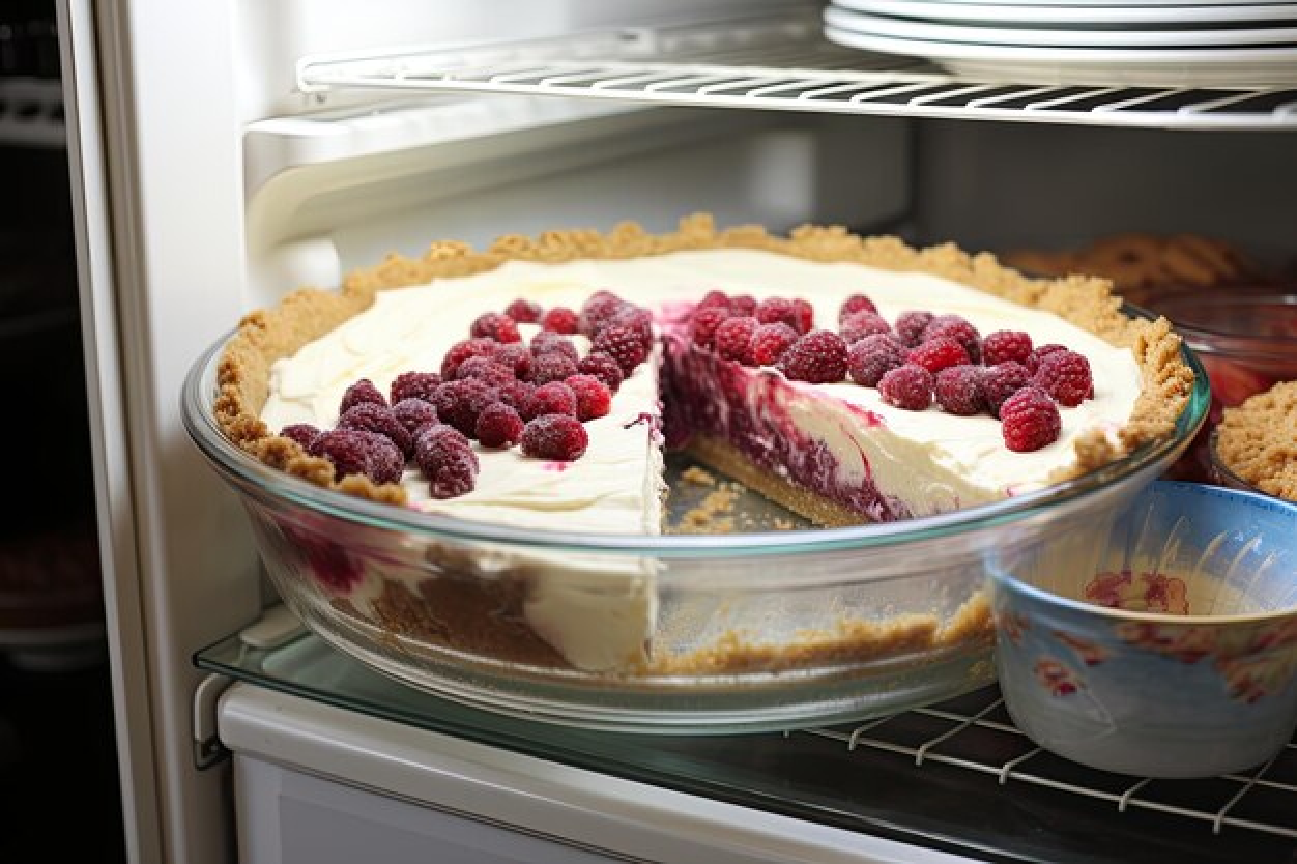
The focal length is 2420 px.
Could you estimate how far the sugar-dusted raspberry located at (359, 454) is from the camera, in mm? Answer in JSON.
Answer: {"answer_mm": 646}
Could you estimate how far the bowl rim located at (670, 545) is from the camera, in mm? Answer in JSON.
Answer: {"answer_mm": 577}
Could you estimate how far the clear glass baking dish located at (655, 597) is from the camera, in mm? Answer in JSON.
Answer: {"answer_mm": 595}
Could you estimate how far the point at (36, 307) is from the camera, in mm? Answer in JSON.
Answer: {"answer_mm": 737}
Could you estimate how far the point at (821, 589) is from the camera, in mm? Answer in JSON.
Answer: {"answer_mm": 592}
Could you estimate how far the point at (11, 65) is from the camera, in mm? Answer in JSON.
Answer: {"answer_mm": 742}
